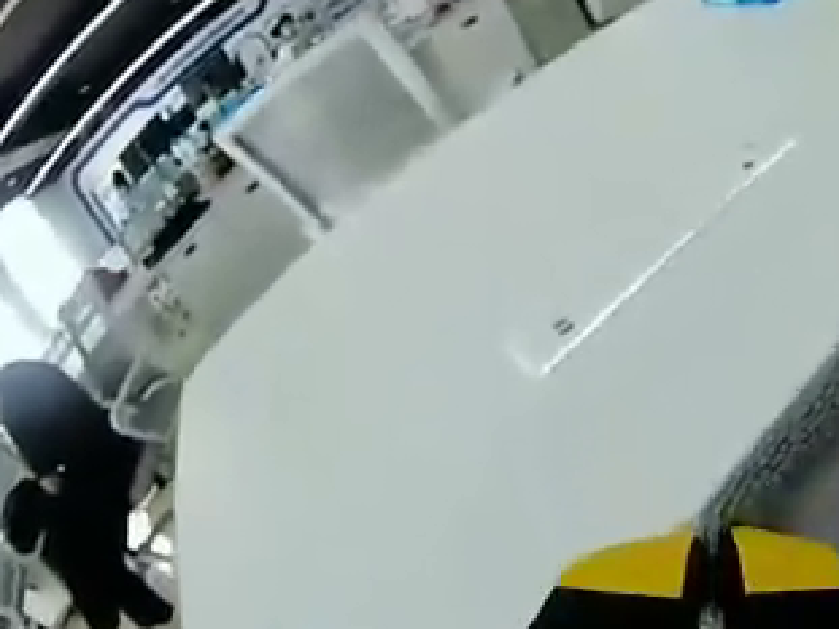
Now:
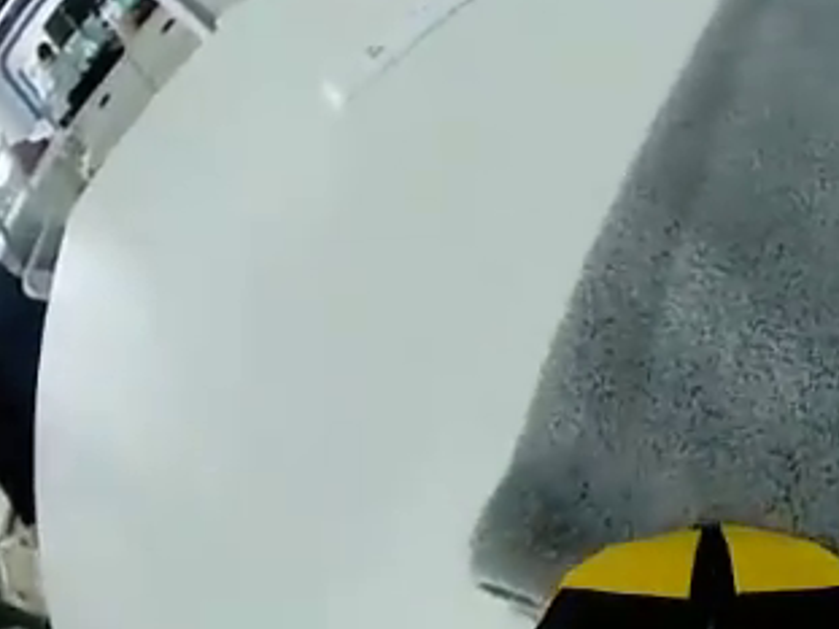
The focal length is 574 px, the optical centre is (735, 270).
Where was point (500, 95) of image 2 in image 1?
[721, 400]
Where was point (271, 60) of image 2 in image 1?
[426, 297]
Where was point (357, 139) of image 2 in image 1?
[580, 422]
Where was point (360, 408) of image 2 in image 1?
out of view
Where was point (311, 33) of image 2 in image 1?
[469, 277]
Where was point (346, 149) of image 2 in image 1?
[571, 431]
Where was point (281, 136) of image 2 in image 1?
[479, 397]
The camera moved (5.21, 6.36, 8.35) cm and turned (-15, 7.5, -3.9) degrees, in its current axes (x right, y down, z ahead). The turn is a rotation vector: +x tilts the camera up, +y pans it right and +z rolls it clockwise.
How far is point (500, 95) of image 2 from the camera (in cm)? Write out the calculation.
Match in image 1: (721, 400)
Lens distortion: too large to triangulate
Depth ≈ 22.8 cm
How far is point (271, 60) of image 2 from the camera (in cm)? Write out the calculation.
Match in image 1: (426, 297)
Lens distortion: too large to triangulate
Depth ≈ 34.5 cm
